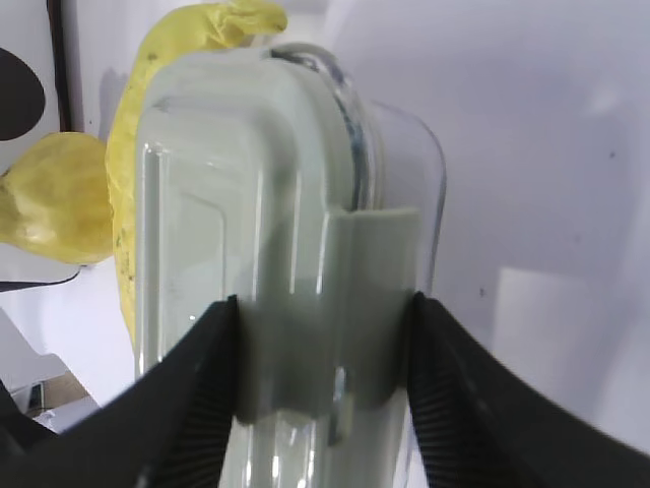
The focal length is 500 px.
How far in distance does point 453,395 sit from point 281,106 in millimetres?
67

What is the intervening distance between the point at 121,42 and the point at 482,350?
10.55 inches

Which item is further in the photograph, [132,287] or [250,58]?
[132,287]

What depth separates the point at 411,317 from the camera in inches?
4.33

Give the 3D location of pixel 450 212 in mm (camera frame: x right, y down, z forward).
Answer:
(37, -4, 151)

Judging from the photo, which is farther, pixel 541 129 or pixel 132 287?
pixel 132 287

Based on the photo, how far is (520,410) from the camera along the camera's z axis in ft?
0.240

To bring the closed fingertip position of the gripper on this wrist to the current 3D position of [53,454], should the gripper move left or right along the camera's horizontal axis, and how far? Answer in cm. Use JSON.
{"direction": "left", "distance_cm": 3.3}

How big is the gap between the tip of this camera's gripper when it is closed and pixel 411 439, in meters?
0.073

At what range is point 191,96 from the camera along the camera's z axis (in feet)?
0.424

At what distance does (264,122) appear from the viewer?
11.0 centimetres

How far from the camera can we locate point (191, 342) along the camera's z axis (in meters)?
0.094

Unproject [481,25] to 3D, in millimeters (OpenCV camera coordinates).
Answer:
(42, -55, 138)

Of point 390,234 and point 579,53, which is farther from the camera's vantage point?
point 579,53

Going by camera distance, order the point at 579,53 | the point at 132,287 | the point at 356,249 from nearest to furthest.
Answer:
the point at 356,249 < the point at 579,53 < the point at 132,287

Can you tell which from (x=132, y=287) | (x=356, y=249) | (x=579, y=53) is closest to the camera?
(x=356, y=249)

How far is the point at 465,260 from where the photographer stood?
5.88 inches

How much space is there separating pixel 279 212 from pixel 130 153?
0.425ft

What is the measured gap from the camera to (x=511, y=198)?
138 millimetres

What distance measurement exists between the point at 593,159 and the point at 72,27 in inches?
12.75

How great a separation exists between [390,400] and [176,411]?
0.181 feet

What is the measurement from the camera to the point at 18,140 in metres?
0.304

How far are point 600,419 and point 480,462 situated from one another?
7.9 centimetres

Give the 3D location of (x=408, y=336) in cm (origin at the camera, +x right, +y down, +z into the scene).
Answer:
(1.8, 2.4, 11.1)

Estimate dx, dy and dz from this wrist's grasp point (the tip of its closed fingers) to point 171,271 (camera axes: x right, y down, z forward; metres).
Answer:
(-0.044, -0.012, 0.023)

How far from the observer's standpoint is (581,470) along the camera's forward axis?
58 mm

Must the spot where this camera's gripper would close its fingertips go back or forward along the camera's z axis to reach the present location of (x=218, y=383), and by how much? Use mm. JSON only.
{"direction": "back", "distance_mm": 28}
